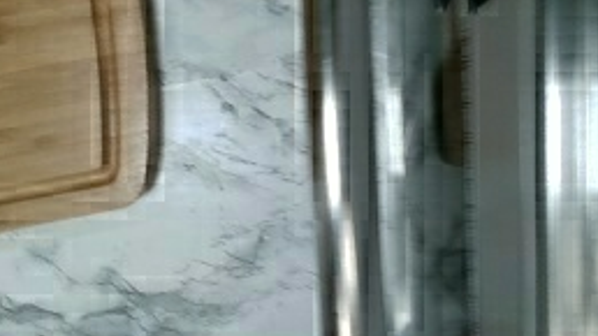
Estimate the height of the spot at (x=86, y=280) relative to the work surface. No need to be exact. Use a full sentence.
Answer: Measured up from the work surface, the spot at (x=86, y=280) is at 0 inches.
